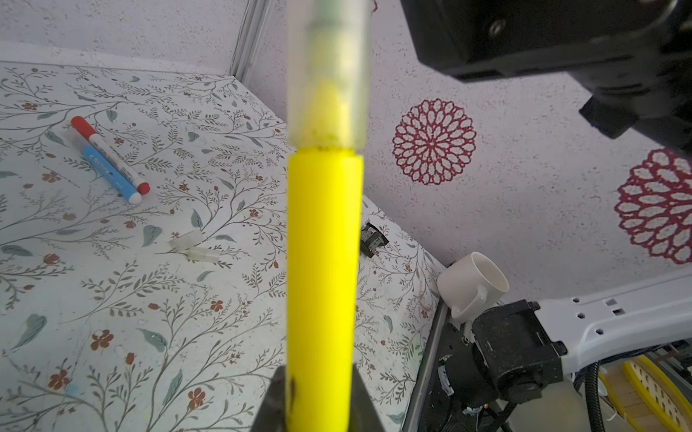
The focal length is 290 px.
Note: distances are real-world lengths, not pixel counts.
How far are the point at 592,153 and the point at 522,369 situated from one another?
15.62 inches

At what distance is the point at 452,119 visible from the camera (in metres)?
0.603

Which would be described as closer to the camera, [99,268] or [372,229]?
[99,268]

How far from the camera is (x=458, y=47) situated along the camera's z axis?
11.0 cm

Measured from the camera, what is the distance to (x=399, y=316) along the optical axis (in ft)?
1.532

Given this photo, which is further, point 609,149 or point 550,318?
point 609,149

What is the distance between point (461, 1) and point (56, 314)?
13.80 inches

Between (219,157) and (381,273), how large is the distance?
1.128 ft

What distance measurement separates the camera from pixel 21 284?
224mm

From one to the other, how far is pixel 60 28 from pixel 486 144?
781 mm

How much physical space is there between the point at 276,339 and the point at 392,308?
21.1 centimetres

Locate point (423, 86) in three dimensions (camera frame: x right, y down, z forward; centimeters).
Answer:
(15.4, -24.9, 60.6)

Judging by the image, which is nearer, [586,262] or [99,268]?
[99,268]

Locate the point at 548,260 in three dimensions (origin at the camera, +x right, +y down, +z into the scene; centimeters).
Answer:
(39.6, 8.3, 60.9)

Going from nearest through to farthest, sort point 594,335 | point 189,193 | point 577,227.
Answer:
1. point 594,335
2. point 189,193
3. point 577,227

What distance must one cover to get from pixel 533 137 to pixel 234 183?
1.773 ft

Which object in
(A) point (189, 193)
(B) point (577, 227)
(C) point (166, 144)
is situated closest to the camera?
(A) point (189, 193)

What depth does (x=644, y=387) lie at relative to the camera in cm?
61.9

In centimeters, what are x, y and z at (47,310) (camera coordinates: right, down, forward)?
(-25.9, 7.7, 22.3)

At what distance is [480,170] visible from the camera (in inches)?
24.10

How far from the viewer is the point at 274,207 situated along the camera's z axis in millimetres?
475

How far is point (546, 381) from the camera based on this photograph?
33.2 centimetres

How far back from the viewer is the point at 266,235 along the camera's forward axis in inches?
16.71
